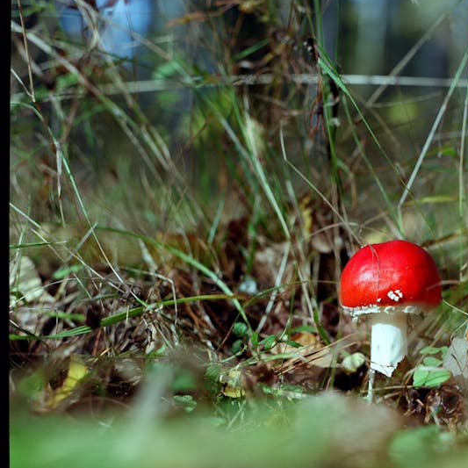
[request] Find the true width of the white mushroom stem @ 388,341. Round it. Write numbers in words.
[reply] Three centimetres
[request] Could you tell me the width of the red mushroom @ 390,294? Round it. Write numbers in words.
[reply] Seven centimetres
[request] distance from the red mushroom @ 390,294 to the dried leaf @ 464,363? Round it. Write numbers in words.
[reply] Seven centimetres
